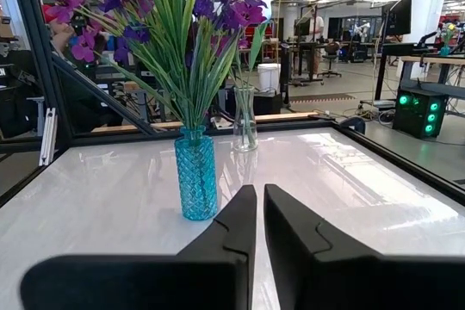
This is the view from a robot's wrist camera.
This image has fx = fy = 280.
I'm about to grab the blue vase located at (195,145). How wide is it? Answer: 0.051 meters.
